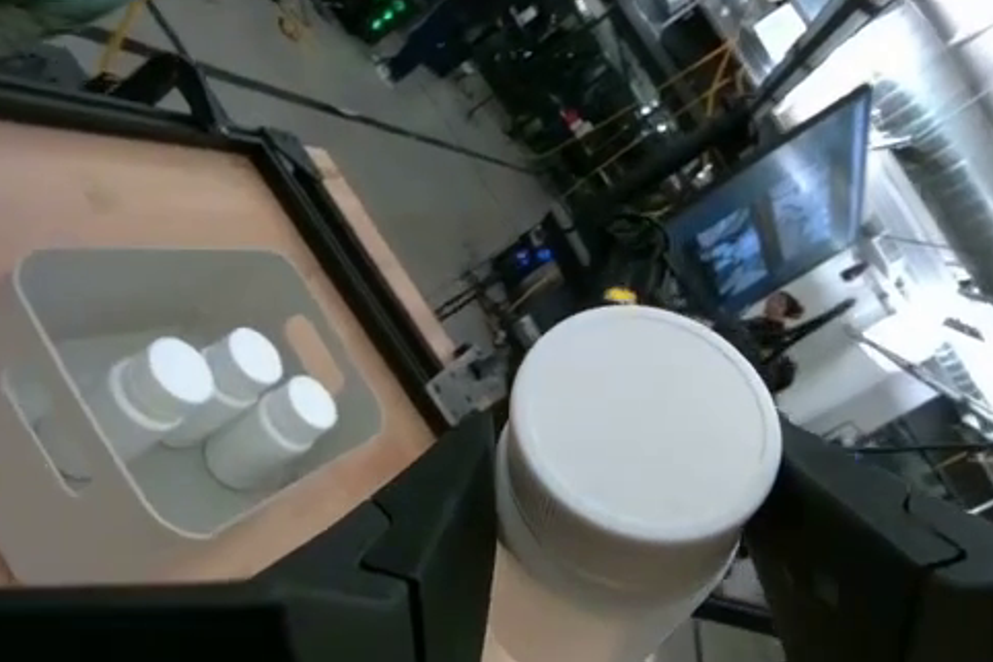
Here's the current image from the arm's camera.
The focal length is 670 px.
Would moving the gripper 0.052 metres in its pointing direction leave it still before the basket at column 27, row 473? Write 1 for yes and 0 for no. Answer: 1
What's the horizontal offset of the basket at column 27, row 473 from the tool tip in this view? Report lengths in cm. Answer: left 21.0 centimetres
